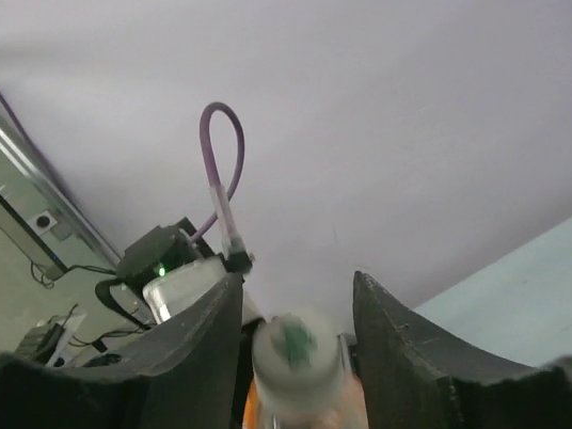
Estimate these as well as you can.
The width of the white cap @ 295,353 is 2.9 centimeters.
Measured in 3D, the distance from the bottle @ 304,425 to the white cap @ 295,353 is 2.5 centimeters.
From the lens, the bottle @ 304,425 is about 13.8 centimeters away.
